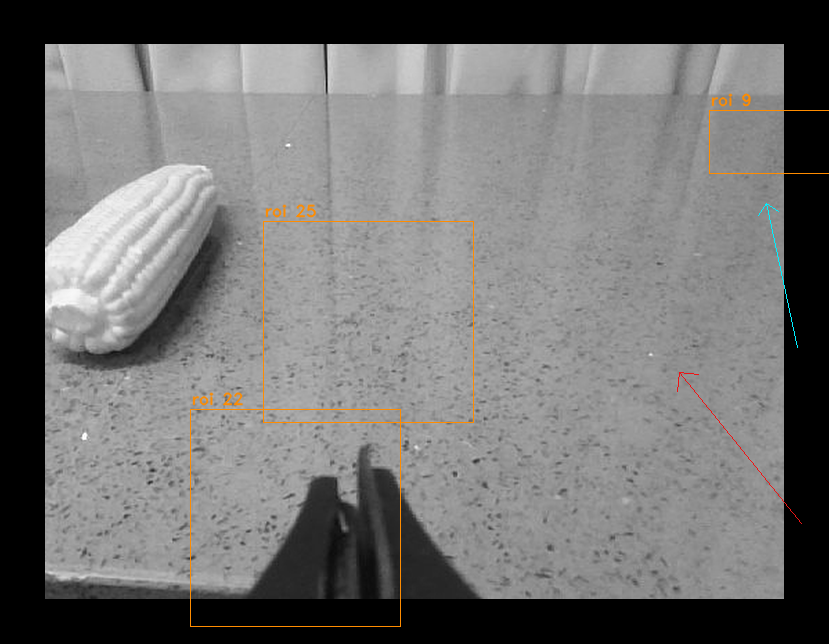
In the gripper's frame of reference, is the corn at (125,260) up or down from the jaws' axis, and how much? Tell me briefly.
Around 0.005 m up, I think.
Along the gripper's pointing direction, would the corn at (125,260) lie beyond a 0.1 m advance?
Yes.
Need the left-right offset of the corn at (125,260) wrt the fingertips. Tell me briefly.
0.089 m left or so.
